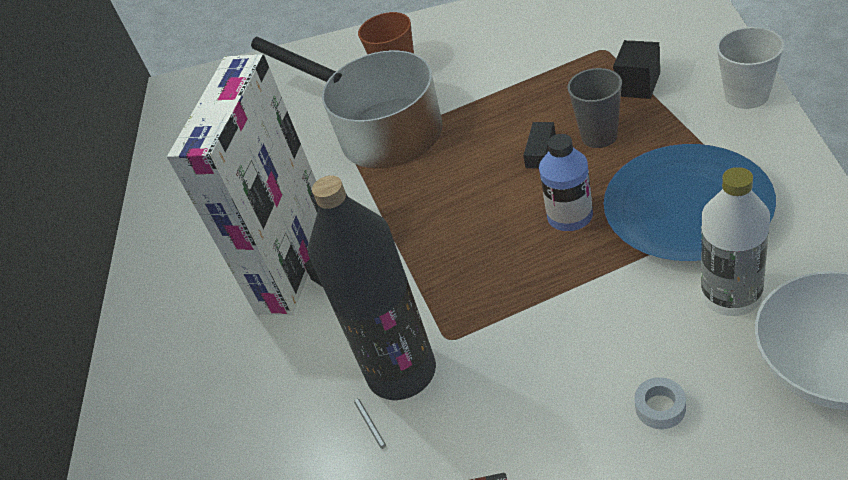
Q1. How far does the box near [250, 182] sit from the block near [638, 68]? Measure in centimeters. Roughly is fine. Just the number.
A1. 59

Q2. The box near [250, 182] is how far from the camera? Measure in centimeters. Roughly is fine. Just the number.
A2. 106

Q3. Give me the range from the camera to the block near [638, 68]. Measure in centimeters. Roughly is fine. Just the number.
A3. 129

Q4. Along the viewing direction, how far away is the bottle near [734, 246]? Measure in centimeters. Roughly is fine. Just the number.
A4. 94

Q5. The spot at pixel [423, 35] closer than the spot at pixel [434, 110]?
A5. No

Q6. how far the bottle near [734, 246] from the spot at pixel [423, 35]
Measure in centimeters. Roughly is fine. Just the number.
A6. 80

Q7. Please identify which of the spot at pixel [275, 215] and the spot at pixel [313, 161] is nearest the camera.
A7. spot at pixel [275, 215]

